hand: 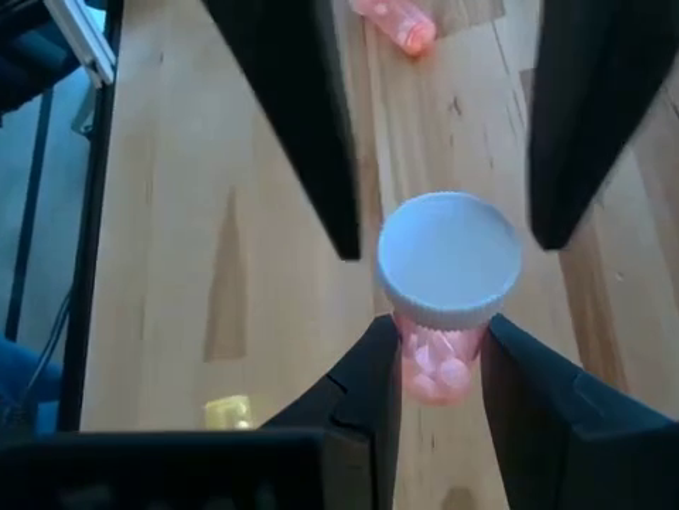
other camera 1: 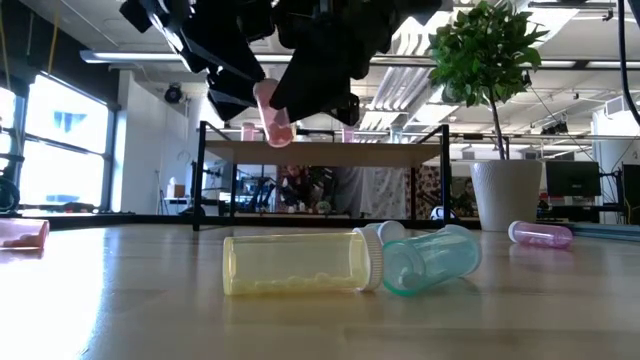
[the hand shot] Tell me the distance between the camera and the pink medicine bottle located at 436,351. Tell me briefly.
Approximately 9.9 cm.
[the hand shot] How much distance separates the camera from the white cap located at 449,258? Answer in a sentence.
I'd say 8.0 cm.
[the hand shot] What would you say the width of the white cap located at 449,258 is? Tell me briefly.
Around 2.4 cm, I'd say.
